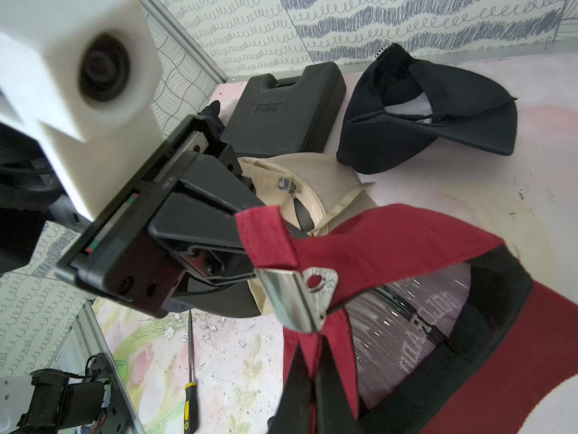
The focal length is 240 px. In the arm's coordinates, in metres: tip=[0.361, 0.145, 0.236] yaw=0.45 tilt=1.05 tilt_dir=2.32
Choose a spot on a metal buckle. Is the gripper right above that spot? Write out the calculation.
Metal buckle: pixel (295, 297)
Going straight down, the gripper lands at: (401, 357)
Error right in the image: about 0.011 m (as if seen from straight overhead; perspective puts the point's pixel left of the landing spot)
Error up in the image: about 0.013 m
Image right, in the arm's axes = (cos(yaw), sin(yaw)) = (cos(0.45), sin(0.45)) = (0.900, 0.435)
Image up, in the arm's axes = (-sin(yaw), cos(yaw)) = (-0.435, 0.900)
Move = error right * image right + error up * image up = 0.011 * (0.900, 0.435) + 0.013 * (-0.435, 0.900) = (0.004, 0.016) m
Goal = tip + move = (0.361, 0.145) + (0.004, 0.016) = (0.365, 0.161) m
Length of the move = sqrt(0.004^2 + 0.016^2) = 0.016 m
Lined up (within 0.02 m)? 0.016 < 0.02, so yes
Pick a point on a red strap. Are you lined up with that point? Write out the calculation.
Red strap: pixel (265, 240)
Going straight down, the gripper lands at: (401, 357)
Error right in the image: about 0.007 m (as if seen from straight overhead; perspective puts the point's pixel left of the landing spot)
Error up in the image: about 0.026 m
Image right, in the arm's axes = (cos(yaw), sin(yaw)) = (cos(0.45), sin(0.45)) = (0.900, 0.435)
Image up, in the arm's axes = (-sin(yaw), cos(yaw)) = (-0.435, 0.900)
Move = error right * image right + error up * image up = 0.007 * (0.900, 0.435) + 0.026 * (-0.435, 0.900) = (-0.005, 0.026) m
Goal = tip + move = (0.361, 0.145) + (-0.005, 0.026) = (0.356, 0.171) m
Length of the move = sqrt((-0.005)^2 + 0.026^2) = 0.026 m
Lined up (within 0.02 m)? 0.026 >= 0.02, so no
